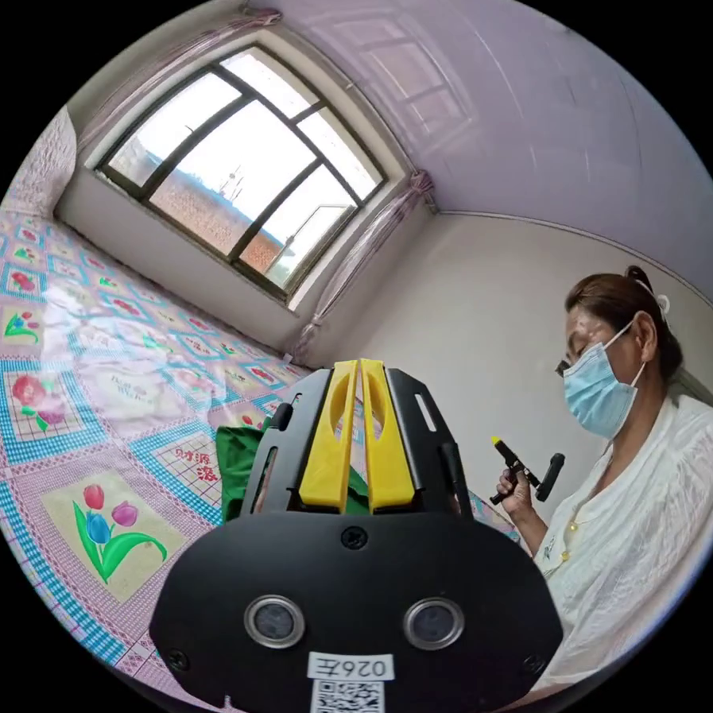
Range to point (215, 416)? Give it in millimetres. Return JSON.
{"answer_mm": 599}

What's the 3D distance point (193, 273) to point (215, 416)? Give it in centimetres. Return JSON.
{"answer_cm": 134.3}

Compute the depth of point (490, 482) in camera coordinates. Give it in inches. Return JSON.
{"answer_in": 45.7}

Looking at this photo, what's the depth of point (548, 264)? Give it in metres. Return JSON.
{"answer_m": 1.421}

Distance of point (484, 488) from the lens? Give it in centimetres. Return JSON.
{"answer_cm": 116.4}

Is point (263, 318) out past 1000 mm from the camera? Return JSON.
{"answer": true}

